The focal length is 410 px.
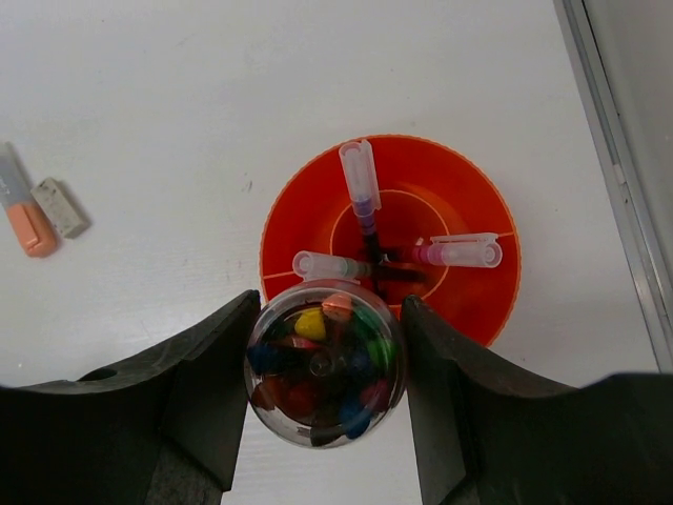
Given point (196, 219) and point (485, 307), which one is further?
point (196, 219)

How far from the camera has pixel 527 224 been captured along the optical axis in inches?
12.97

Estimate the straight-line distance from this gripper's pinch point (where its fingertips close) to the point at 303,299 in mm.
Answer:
27

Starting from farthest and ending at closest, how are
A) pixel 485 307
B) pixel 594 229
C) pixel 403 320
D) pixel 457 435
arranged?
pixel 594 229 → pixel 485 307 → pixel 403 320 → pixel 457 435

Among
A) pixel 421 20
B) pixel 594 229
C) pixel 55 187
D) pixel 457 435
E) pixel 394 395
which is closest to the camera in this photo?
pixel 457 435

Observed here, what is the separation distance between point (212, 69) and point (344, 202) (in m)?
0.200

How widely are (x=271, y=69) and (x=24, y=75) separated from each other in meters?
0.234

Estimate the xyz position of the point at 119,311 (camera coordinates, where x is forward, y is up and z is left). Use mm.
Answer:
(333, -51, 184)

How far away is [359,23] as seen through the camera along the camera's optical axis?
374mm

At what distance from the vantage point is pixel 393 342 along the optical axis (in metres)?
0.120

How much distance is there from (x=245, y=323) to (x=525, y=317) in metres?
0.255

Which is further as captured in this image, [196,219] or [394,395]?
[196,219]

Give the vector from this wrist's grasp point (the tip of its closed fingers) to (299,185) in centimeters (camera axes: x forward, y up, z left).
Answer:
(10.2, 5.8, 2.2)

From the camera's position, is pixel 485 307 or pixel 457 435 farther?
pixel 485 307

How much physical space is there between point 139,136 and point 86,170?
0.055 m

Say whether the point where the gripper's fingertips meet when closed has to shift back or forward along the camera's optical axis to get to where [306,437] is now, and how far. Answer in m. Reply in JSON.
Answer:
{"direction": "back", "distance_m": 0.034}

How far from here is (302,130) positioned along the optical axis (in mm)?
356

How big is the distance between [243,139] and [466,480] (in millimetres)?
335

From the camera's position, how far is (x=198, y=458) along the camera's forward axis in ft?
0.290

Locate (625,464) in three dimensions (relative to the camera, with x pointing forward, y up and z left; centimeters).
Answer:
(3.5, -1.8, -2.4)

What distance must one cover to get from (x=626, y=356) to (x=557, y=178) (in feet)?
0.479

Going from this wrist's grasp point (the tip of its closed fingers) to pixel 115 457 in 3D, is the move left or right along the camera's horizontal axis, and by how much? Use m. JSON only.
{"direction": "left", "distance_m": 0.028}

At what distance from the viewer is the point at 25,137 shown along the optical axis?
14.53 inches

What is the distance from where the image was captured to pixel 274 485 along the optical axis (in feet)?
0.989

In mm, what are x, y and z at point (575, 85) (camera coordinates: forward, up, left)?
(351, 141, -197)

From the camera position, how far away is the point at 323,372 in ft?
0.385

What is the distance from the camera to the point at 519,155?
0.341m
